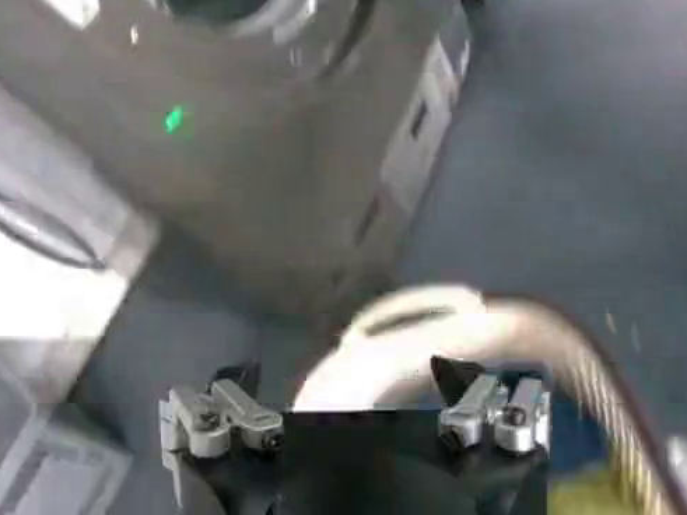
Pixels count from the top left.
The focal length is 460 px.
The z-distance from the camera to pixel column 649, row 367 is 0.439 meters.
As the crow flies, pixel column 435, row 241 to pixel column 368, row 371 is 0.303 meters.
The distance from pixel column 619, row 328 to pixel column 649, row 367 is 0.049 meters.
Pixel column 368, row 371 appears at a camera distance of 0.401 meters.
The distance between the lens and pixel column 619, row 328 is 0.476 meters.
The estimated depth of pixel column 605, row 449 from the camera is 0.337 meters.
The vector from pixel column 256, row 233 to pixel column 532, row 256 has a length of 0.337 meters.
